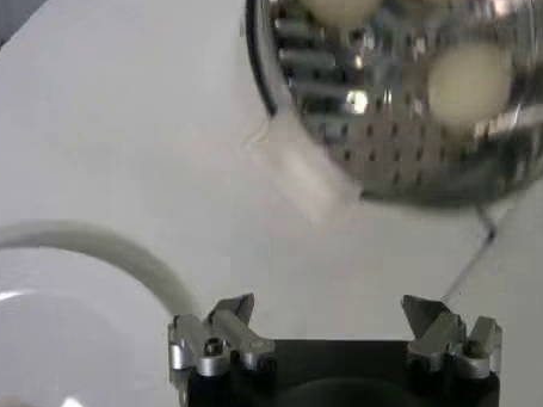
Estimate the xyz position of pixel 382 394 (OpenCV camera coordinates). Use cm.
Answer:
(3.8, 6.5, 13.1)

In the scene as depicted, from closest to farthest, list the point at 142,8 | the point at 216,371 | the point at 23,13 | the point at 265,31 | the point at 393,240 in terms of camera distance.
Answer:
the point at 216,371
the point at 265,31
the point at 142,8
the point at 393,240
the point at 23,13

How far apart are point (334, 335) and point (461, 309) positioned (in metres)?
0.195

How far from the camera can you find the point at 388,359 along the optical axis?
0.153 meters

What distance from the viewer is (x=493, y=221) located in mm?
552

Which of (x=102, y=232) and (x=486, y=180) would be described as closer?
(x=486, y=180)

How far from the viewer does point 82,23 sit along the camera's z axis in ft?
1.434

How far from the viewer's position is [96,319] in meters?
0.457

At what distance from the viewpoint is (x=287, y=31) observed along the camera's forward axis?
0.326 meters

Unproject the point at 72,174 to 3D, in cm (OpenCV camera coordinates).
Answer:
(-21.2, -3.0, 44.7)

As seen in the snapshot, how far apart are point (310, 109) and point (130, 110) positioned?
0.221 m

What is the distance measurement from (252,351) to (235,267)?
0.343 meters

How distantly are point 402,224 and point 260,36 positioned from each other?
1.126 ft

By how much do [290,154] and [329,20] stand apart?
0.386 ft

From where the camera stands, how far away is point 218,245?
48.3cm

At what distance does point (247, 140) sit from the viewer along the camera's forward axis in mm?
478

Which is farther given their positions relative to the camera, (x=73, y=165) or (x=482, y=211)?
(x=482, y=211)

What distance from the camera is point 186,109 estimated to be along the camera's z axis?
0.463 m

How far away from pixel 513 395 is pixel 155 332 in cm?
55.5

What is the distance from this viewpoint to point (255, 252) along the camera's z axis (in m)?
0.493

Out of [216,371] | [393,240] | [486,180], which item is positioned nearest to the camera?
[216,371]

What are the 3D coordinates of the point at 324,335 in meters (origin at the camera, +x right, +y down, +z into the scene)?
(0.071, 0.177, 0.521)

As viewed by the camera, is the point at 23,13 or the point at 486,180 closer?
the point at 486,180
